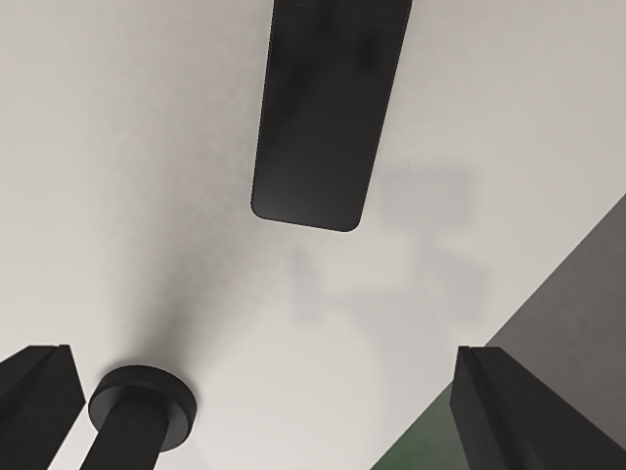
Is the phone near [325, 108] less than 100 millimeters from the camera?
no
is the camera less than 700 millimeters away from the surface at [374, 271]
yes
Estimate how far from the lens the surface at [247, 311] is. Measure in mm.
381
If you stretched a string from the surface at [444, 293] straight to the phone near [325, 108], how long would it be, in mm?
168
